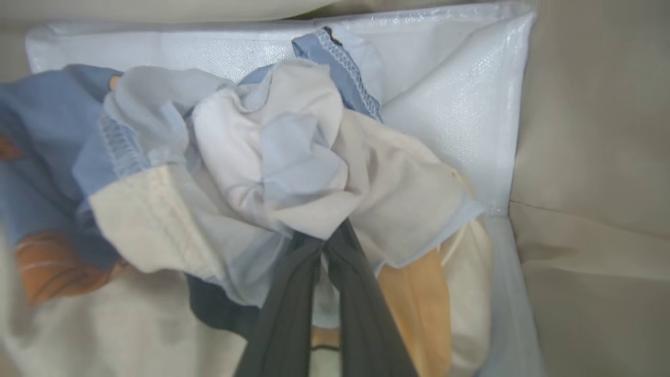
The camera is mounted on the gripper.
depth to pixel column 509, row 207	10.3in
